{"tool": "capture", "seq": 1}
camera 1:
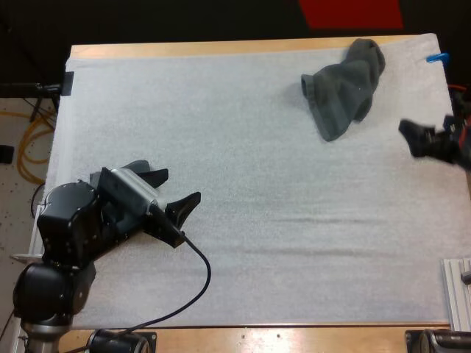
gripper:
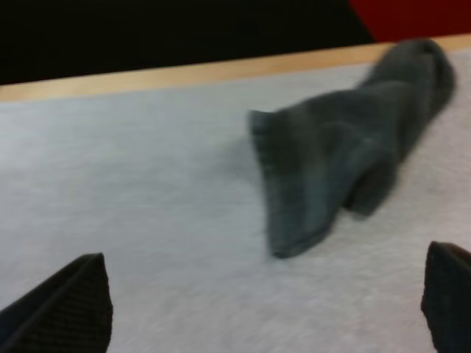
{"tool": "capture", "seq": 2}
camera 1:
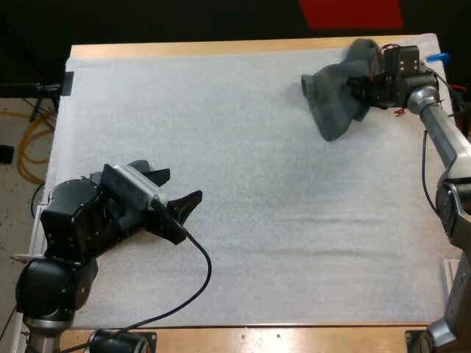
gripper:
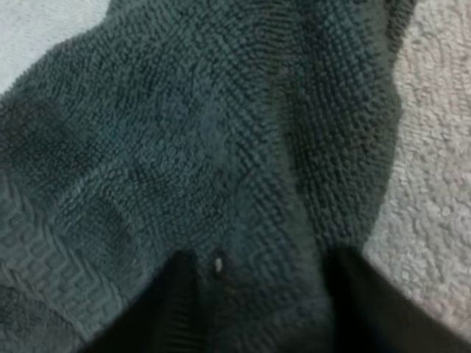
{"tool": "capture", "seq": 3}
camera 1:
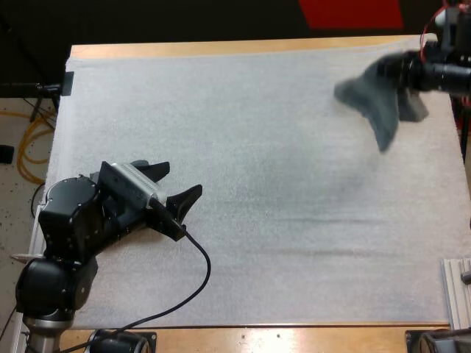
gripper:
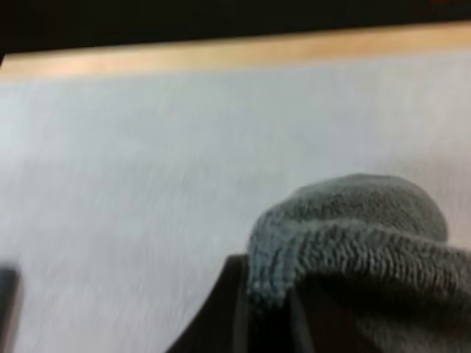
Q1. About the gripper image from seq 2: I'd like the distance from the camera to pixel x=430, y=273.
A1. 122 millimetres

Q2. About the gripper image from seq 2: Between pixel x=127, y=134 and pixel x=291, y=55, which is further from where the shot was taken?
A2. Pixel x=127, y=134

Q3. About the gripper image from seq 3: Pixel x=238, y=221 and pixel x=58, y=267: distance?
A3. 245 millimetres

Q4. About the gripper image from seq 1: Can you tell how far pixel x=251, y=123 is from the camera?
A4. 499 millimetres

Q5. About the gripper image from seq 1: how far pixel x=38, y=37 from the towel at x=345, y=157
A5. 859 millimetres

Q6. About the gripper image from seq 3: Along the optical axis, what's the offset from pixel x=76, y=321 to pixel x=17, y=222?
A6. 92 millimetres

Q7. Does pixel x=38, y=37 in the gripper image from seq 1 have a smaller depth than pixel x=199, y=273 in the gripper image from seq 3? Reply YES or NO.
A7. NO

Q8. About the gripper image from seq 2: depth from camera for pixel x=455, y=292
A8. 120 millimetres

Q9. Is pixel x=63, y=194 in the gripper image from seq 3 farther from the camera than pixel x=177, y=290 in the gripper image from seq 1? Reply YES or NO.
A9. YES

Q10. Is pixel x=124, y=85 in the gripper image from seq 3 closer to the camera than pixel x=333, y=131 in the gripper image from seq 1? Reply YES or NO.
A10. NO

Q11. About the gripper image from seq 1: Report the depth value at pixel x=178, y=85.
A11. 641 millimetres

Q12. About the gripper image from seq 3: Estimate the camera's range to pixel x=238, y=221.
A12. 482 millimetres

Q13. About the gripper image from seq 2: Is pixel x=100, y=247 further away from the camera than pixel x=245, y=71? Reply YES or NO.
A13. YES

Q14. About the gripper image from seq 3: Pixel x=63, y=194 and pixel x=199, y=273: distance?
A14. 238 millimetres

